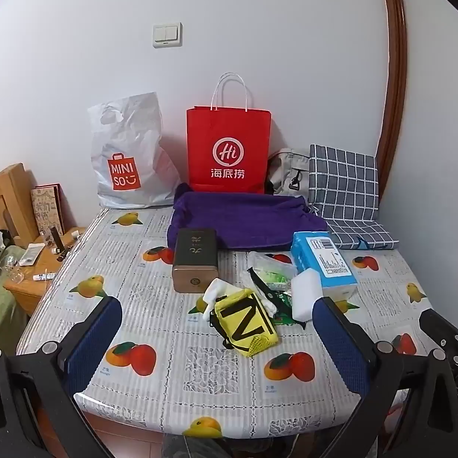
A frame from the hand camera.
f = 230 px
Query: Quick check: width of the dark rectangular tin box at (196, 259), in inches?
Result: approximately 3.1 inches
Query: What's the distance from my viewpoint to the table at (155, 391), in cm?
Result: approximately 25.9 centimeters
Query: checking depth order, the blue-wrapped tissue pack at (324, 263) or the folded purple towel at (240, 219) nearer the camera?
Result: the blue-wrapped tissue pack
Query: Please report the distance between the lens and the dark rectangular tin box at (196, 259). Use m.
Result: approximately 0.396 meters
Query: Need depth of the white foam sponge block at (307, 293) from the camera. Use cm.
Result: approximately 35.0 centimeters
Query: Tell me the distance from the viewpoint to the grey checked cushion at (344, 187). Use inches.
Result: approximately 23.5 inches
